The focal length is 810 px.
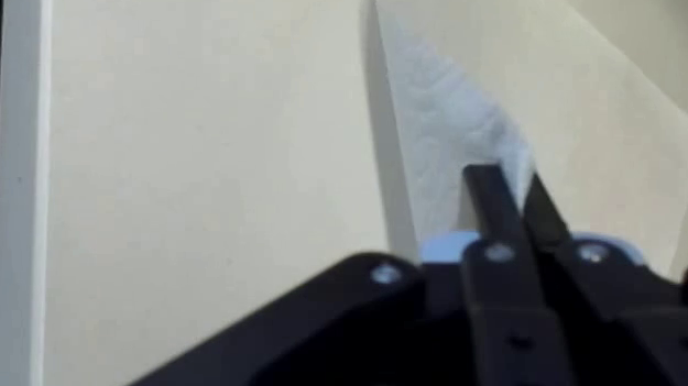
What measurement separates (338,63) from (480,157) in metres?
0.101

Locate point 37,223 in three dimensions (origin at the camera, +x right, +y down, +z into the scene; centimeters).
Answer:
(-7.2, 0.7, 19.2)

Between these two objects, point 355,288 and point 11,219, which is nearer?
point 355,288

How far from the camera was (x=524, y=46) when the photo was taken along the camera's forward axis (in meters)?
0.340

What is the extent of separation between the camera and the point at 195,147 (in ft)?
0.738

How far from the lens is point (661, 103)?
0.391 m

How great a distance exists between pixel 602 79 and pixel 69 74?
247 mm

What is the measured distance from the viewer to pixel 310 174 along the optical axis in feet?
0.811

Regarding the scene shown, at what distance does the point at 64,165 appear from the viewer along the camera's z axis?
0.655 ft

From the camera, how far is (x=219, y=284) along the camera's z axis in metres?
0.215

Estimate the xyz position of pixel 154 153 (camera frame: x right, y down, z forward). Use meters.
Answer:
(-0.051, -0.011, 0.216)

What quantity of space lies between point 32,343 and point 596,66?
27.7 cm

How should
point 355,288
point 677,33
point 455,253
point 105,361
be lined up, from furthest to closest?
point 677,33 → point 105,361 → point 455,253 → point 355,288

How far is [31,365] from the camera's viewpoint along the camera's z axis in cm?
18.1

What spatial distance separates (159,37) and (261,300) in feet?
0.263

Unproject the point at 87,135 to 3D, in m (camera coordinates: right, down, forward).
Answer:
(-0.065, -0.015, 0.206)

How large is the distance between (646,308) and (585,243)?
25 millimetres

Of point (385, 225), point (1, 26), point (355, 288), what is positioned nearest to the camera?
point (355, 288)

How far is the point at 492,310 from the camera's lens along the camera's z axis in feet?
0.345

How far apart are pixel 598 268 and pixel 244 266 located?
0.118 m

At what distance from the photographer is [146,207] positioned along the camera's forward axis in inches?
8.25

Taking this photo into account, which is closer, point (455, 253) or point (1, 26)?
point (455, 253)
